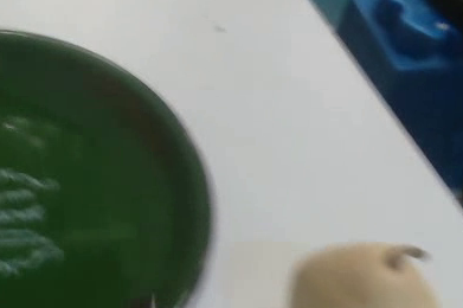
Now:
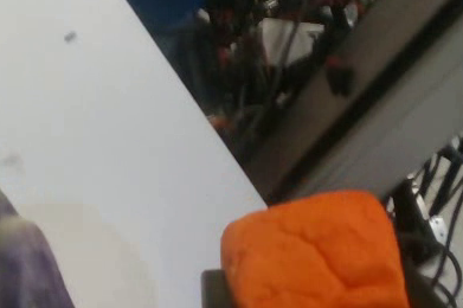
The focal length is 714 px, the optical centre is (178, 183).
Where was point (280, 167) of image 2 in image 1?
out of view
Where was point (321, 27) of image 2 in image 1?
out of view
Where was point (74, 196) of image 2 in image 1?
out of view
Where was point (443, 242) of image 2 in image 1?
out of view
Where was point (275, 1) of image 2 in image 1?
out of view
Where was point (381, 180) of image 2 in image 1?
out of view
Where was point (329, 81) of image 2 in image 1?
out of view
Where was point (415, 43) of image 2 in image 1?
out of view
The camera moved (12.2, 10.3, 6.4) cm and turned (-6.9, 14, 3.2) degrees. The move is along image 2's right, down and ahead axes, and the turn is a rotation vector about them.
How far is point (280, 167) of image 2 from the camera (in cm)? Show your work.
In image 1: out of view, so can't triangulate
Estimated depth ≈ 67.2 cm
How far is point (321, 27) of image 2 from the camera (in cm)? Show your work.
In image 1: out of view, so can't triangulate
Estimated depth ≈ 74.5 cm
